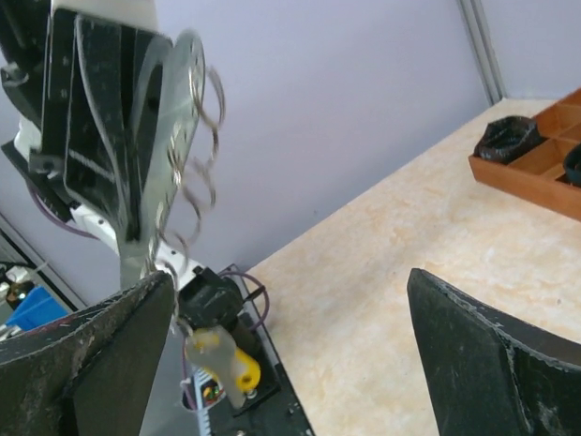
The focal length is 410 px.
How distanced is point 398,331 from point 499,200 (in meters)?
0.275

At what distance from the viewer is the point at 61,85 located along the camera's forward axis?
9.06 inches

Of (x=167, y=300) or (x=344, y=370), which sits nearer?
(x=167, y=300)

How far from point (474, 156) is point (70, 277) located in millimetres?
762

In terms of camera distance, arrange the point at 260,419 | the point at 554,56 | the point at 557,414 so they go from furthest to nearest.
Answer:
the point at 554,56 → the point at 260,419 → the point at 557,414

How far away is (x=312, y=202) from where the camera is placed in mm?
895

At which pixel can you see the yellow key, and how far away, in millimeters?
[223,363], 506 millimeters

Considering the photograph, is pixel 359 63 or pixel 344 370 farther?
pixel 359 63

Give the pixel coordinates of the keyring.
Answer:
[171,108]

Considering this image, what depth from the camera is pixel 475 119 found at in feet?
2.915

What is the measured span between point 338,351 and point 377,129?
53.9 cm

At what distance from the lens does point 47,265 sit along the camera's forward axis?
2.493 feet

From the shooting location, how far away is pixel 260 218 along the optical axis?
871mm

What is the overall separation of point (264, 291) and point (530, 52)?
702 mm

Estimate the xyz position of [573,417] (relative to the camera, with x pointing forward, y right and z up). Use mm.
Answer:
(59, 43, -30)

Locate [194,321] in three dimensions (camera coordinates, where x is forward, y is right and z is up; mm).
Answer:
(505, -119, -128)

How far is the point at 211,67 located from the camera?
2.490 feet

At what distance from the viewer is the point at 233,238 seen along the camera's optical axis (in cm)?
86.7

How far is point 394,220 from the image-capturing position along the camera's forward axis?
711 mm
